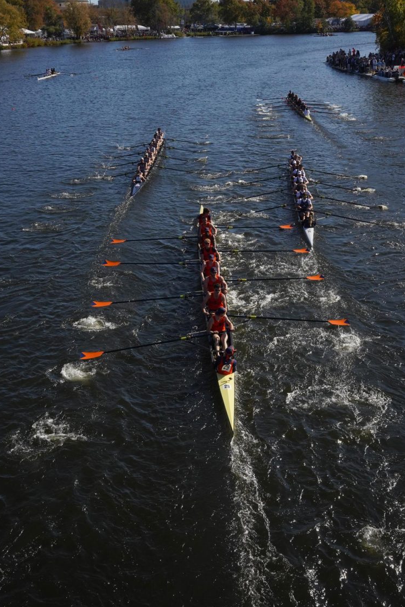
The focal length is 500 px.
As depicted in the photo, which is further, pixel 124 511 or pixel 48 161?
pixel 48 161

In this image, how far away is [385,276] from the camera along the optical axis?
21.8 metres

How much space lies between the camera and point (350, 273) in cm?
2203

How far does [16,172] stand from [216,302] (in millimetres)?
25409

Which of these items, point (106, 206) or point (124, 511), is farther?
point (106, 206)

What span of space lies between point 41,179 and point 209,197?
480 inches

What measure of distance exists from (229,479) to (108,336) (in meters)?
7.55

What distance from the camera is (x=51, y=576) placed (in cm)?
1066

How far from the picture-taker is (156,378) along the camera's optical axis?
1623 cm

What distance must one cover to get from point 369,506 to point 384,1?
8710 cm

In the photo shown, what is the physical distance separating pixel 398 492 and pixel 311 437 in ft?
8.39

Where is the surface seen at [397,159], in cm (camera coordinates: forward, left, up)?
(3743, -1444, 1069)

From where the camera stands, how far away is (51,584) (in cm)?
1051

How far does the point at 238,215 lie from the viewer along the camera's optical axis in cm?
2887

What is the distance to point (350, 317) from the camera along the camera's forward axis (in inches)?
744

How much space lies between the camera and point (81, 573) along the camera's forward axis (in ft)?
35.0

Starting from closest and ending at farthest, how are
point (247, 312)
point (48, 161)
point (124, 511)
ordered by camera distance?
1. point (124, 511)
2. point (247, 312)
3. point (48, 161)

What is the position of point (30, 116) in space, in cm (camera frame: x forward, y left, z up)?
(5658, 1927, 2094)

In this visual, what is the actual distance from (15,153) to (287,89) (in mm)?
44383

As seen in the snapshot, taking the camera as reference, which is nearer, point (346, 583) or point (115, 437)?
point (346, 583)

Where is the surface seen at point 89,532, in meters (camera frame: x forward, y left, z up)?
(11.54, 2.60, -5.26)

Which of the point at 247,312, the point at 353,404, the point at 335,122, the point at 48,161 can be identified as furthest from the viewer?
the point at 335,122

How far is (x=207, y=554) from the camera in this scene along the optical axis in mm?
10917
